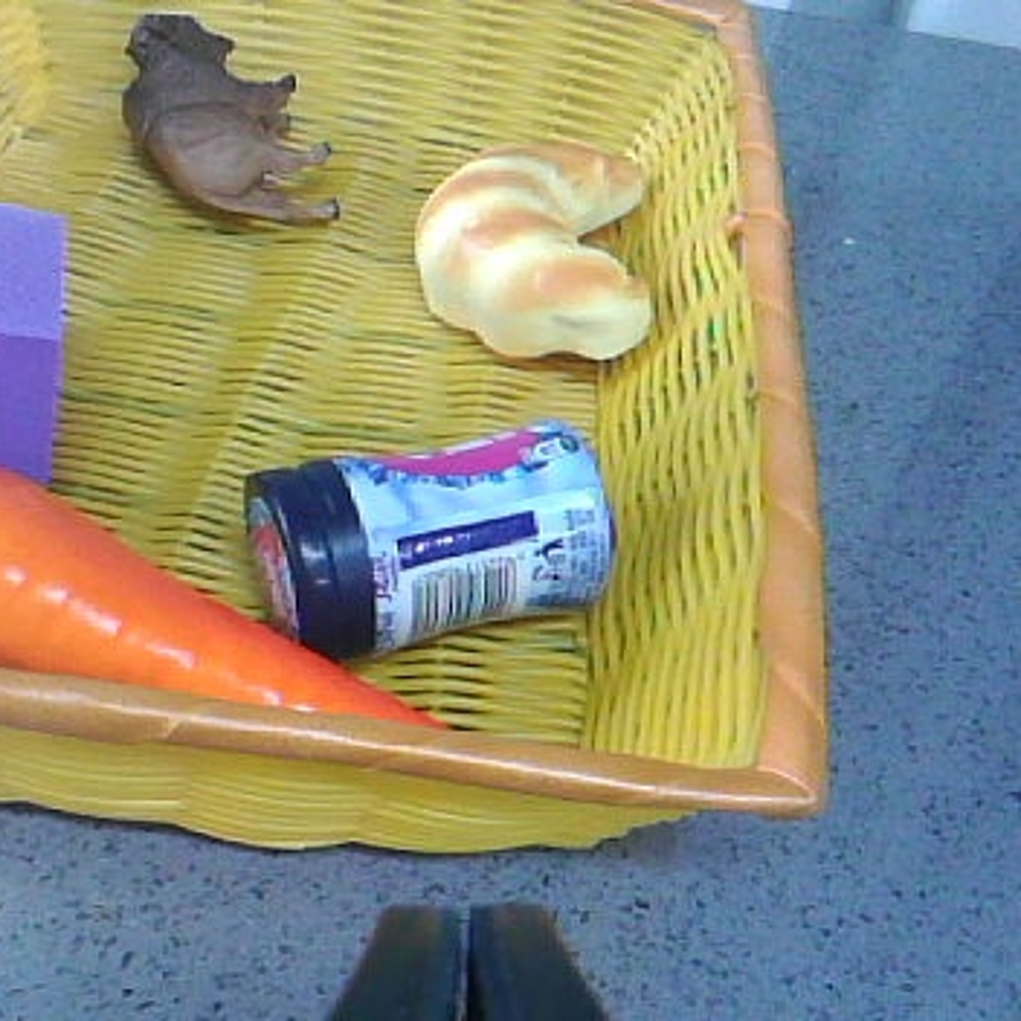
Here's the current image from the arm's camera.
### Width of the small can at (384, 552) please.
Approx. 4.1cm

